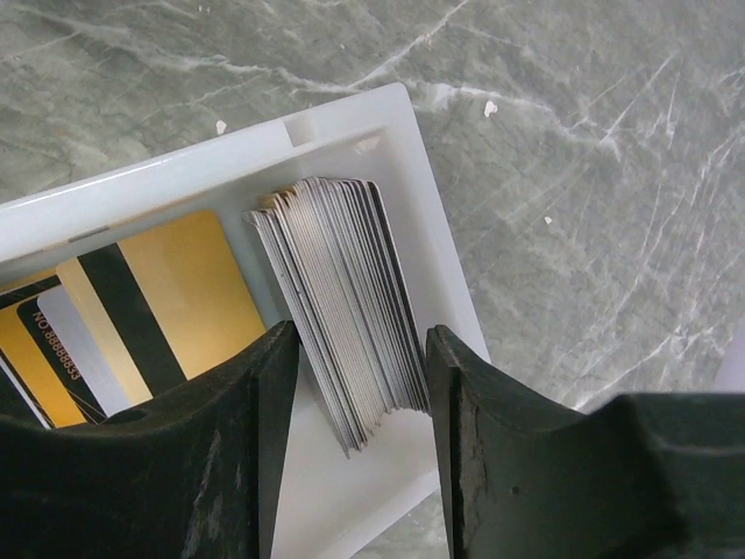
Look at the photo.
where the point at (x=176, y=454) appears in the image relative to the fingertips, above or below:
below
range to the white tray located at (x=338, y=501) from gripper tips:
8.8 cm
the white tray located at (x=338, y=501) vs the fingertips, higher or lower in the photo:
lower
